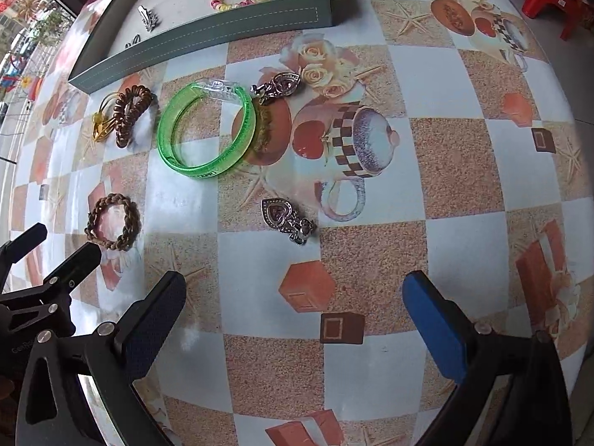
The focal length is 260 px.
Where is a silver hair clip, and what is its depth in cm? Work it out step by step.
Location: (280, 215)
Edge pixels: (262, 201), (308, 237)
Size in the image = sqrt((308 - 262)^2 + (237 - 201)^2) = 58 px
Physical size: about 3.5 cm
Distance from the camera = focal length * physical size / size in the image = 260 * 3.5 / 58 = 15.7 cm
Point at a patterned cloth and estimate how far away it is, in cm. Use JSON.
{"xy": [464, 195], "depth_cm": 13.6}
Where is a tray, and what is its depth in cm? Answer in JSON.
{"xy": [194, 28], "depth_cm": 16.4}
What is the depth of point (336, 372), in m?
0.13
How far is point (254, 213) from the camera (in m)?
0.16
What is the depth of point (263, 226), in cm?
15.4
